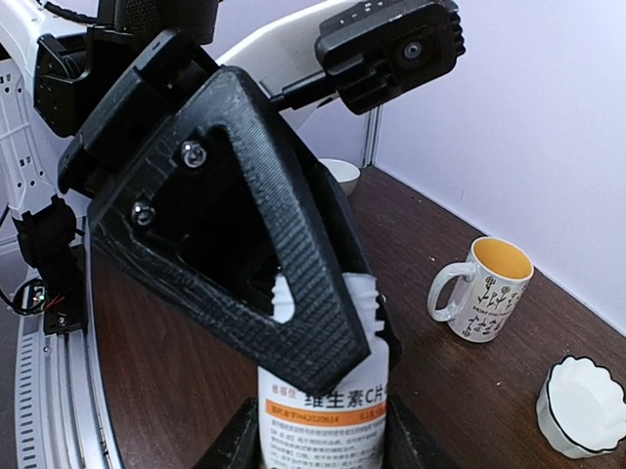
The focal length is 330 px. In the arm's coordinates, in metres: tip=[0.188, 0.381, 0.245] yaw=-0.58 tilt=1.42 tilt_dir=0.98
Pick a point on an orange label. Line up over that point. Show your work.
Orange label: pixel (290, 414)
Where the gripper would land: (322, 410)
Offset right in the image ~ -0.009 m
Offset up in the image ~ -0.013 m
Image right, in the arm's axes = (cos(yaw), sin(yaw)) = (cos(-0.58), sin(-0.58)) = (0.836, -0.548)
Image up, in the arm's axes = (-sin(yaw), cos(yaw)) = (0.548, 0.836)
Move = offset right * image right + offset up * image up = -0.009 * (0.836, -0.548) + (-0.013) * (0.548, 0.836) = (-0.015, -0.006) m
Target = tip + move = (0.188, 0.381) + (-0.015, -0.006) = (0.173, 0.375) m
Length of the move = sqrt((-0.015)**2 + (-0.006)**2) = 0.016 m
Lined up already (within 0.02 m)? 0.016 < 0.02, so yes
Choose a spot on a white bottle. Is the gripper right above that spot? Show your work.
White bottle: pixel (334, 430)
Where the gripper would land: (322, 410)
Offset right in the image ~ 0.002 m
Offset up in the image ~ -0.017 m
Image right, in the arm's axes = (cos(yaw), sin(yaw)) = (cos(-0.58), sin(-0.58)) = (0.836, -0.548)
Image up, in the arm's axes = (-sin(yaw), cos(yaw)) = (0.548, 0.836)
Move = offset right * image right + offset up * image up = 0.002 * (0.836, -0.548) + (-0.017) * (0.548, 0.836) = (-0.008, -0.015) m
Target = tip + move = (0.188, 0.381) + (-0.008, -0.015) = (0.180, 0.366) m
Length of the move = sqrt((-0.008)**2 + (-0.015)**2) = 0.017 m
Lined up (within 0.02 m)? 0.017 < 0.02, so yes
